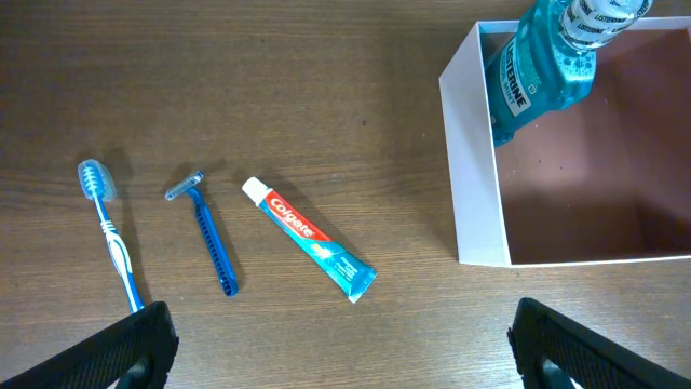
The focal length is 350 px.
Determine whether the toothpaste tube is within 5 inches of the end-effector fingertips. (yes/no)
no

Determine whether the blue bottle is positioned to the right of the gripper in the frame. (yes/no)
yes

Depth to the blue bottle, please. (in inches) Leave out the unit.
9.3

